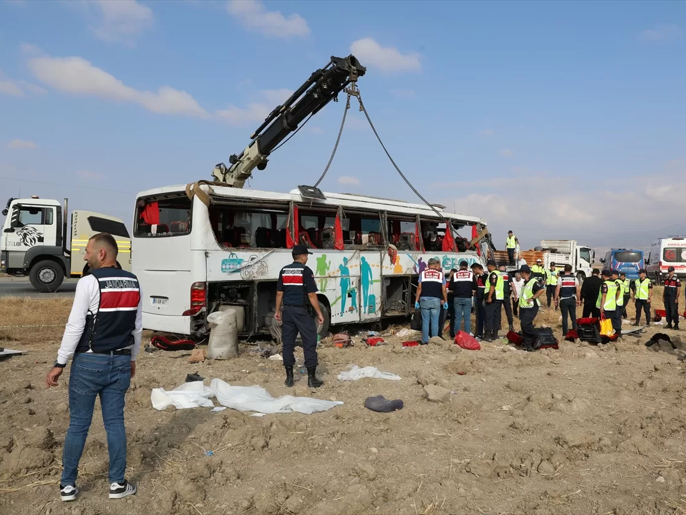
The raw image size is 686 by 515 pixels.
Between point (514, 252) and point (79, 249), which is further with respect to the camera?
point (514, 252)

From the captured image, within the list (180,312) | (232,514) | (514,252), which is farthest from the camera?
(514,252)

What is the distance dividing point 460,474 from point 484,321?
7482 millimetres

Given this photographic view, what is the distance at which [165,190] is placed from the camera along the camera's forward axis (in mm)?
8773

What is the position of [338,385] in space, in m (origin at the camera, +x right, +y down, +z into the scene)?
(-0.05, 1.60, 6.45)

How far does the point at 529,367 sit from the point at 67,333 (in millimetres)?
6530

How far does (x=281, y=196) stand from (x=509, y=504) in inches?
276

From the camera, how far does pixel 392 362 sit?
781 centimetres

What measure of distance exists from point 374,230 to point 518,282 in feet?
16.2

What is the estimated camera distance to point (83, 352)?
131 inches

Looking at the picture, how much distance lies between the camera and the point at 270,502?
3.37 meters

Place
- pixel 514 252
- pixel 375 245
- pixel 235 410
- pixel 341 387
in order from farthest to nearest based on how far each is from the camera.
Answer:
pixel 514 252 → pixel 375 245 → pixel 341 387 → pixel 235 410

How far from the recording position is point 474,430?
4835 millimetres

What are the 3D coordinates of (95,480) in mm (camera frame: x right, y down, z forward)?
(-1756, 1581, 3655)

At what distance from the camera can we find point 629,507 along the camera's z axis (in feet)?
11.1

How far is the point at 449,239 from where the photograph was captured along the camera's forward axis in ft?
41.1

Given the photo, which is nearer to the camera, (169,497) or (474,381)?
(169,497)

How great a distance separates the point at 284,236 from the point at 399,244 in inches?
117

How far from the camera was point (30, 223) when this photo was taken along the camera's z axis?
665 inches

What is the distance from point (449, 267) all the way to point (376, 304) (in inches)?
96.2

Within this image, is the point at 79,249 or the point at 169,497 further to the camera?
the point at 79,249

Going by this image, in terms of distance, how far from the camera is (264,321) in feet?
30.4

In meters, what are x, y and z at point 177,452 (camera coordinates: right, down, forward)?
(-1.34, 1.58, 4.18)
